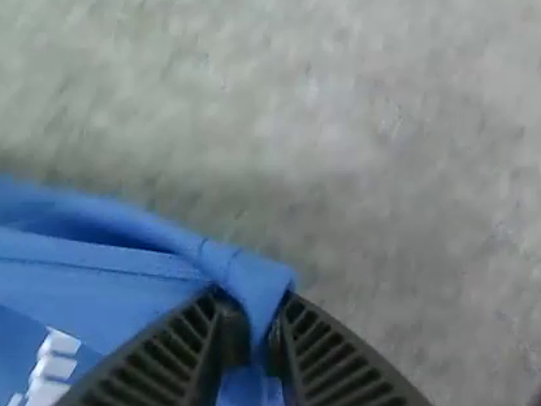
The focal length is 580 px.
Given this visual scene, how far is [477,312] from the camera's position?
9.92 inches

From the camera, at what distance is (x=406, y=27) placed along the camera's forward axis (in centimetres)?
28.0

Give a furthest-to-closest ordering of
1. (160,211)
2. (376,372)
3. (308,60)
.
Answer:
(308,60), (160,211), (376,372)

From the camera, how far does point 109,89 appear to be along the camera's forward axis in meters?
0.242

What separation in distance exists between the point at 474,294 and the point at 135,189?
0.494ft

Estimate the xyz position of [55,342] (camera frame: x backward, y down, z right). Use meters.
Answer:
(-0.189, 0.044, -0.068)

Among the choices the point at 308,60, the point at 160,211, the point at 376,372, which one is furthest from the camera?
the point at 308,60

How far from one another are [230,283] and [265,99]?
0.449 feet

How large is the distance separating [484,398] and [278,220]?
0.114 meters

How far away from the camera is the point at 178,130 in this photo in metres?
0.243

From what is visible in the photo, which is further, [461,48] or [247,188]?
[461,48]

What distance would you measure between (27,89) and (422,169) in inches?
6.63

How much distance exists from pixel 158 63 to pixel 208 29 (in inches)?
1.10

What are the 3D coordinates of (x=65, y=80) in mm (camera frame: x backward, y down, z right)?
(-239, -49, -82)

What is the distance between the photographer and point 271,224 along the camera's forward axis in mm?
241

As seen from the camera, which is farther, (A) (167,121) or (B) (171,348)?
(A) (167,121)

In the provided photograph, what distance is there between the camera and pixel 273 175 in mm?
247

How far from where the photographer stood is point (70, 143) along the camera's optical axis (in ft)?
0.765

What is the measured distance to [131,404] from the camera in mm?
95

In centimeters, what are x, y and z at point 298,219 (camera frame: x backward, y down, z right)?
(-24.4, 0.7, 1.2)

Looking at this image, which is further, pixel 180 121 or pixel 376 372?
pixel 180 121

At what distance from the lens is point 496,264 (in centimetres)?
25.9

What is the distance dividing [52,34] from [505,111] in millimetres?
207
